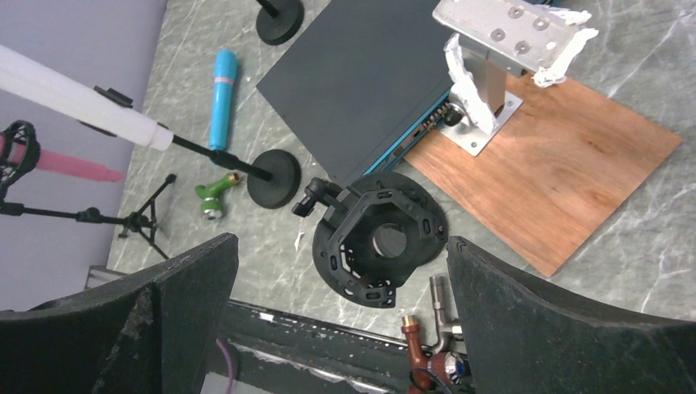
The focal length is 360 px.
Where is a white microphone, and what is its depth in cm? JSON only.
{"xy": [29, 80], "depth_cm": 30.2}
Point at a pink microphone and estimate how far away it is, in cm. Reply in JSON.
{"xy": [59, 163], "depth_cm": 57.6}
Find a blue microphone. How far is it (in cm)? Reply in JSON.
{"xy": [226, 61], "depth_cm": 72.2}
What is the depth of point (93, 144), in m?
0.811
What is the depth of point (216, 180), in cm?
71.4
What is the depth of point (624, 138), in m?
0.430
